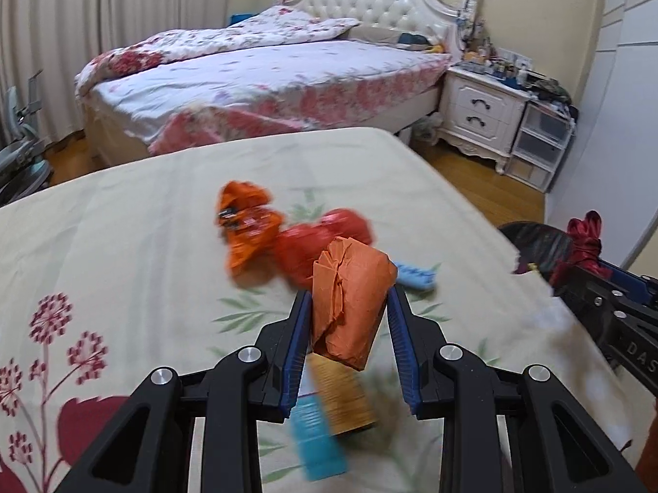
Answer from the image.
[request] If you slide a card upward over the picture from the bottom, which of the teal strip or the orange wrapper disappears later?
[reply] The orange wrapper.
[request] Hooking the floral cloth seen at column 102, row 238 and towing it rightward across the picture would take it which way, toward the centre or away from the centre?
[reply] Toward the centre.
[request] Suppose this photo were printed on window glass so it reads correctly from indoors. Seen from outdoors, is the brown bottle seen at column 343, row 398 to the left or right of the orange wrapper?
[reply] Left.
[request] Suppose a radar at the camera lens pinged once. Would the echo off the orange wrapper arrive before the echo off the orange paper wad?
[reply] No.
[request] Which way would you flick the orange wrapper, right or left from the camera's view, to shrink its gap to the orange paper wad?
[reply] Right.
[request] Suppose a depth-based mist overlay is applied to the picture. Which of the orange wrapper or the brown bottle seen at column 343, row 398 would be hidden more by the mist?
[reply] The orange wrapper.
